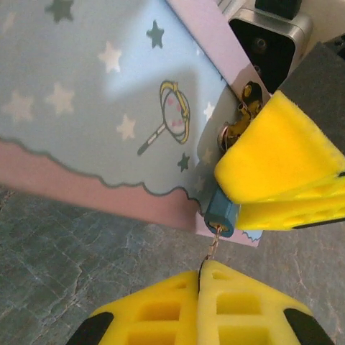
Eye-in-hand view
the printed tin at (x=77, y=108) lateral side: Left
